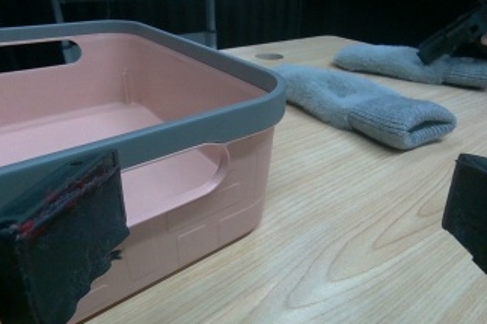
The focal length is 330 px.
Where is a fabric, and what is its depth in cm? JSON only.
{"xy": [392, 61], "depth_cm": 48.1}
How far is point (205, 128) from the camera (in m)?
0.136
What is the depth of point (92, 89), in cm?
34.5
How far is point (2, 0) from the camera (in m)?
1.336
